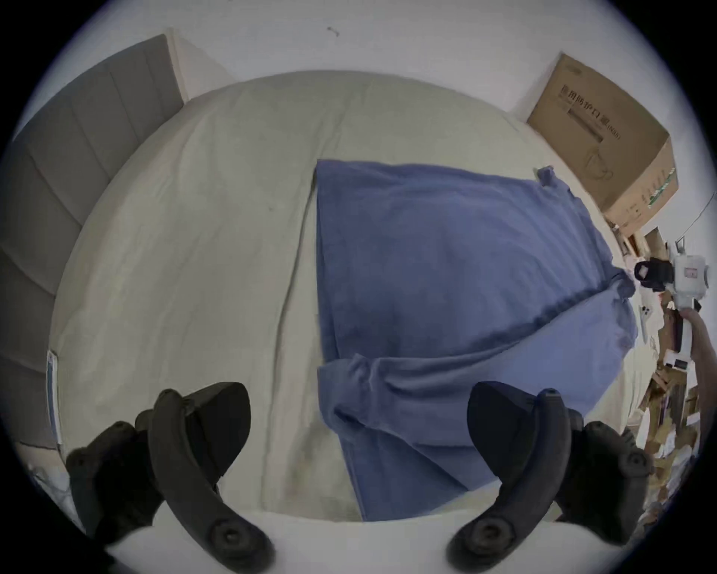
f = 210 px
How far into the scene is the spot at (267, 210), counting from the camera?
19.0 cm.
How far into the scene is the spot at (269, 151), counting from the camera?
23.3 cm.
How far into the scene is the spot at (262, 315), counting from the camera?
15.1 cm.
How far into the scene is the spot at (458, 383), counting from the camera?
14.3 cm.
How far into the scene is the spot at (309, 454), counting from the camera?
11.6 cm.
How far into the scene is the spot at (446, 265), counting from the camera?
18.3 cm.
